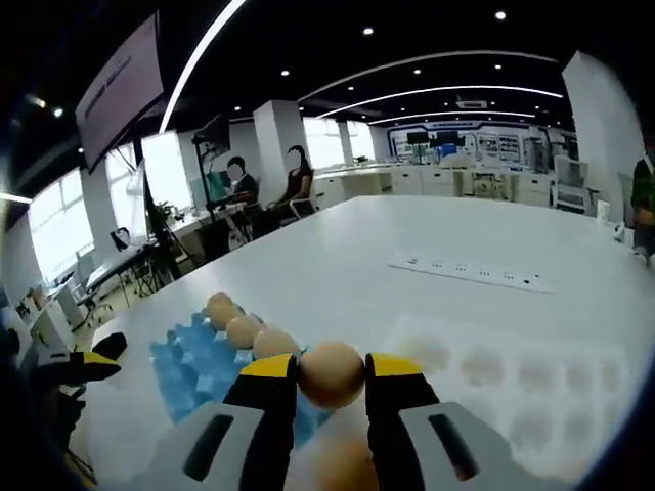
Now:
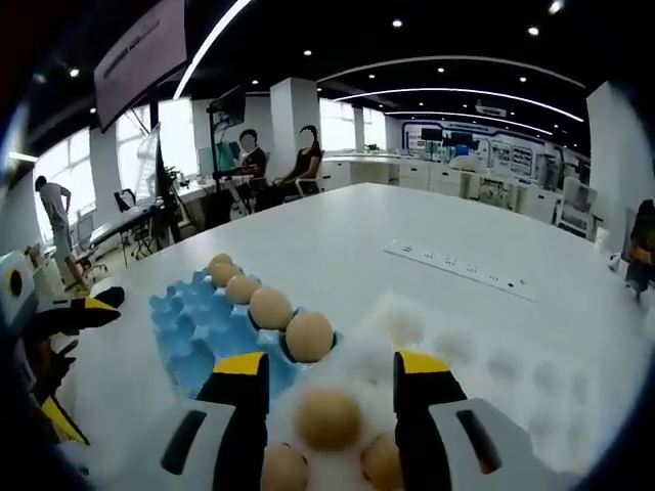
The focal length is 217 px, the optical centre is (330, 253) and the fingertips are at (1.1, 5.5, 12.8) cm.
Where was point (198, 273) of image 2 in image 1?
[197, 315]
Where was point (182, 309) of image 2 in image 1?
[183, 356]
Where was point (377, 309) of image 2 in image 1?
[392, 335]
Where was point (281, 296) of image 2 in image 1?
[286, 336]
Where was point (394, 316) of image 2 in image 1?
[412, 341]
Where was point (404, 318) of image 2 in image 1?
[423, 341]
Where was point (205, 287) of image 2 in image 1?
[205, 331]
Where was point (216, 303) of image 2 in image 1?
[218, 348]
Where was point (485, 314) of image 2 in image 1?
[505, 318]
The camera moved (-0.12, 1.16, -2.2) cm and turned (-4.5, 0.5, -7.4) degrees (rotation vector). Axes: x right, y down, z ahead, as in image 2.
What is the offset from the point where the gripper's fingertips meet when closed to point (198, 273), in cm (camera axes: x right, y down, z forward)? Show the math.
Same point in image 1: (197, 315)
Lens distortion: too large to triangulate
Depth ~ 28.5 cm
Right of the camera ~ -20.2 cm
Down from the camera ~ 3.0 cm
From the fingertips = (right, down, depth) - fingertips = (-20.2, 3.0, 28.5) - (1.1, 5.5, 12.8) = (-21.3, -2.5, 15.7) cm
Between the fingers? no
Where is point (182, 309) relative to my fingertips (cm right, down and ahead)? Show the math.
Same point in image 1: (183, 356)
Lens distortion: too large to triangulate
Depth ~ 19.7 cm
Right of the camera ~ -16.7 cm
Down from the camera ~ 6.3 cm
From the fingertips = (right, down, depth) - fingertips = (-16.7, 6.3, 19.7) - (1.1, 5.5, 12.8) = (-17.8, 0.8, 6.9) cm
Between the fingers? no
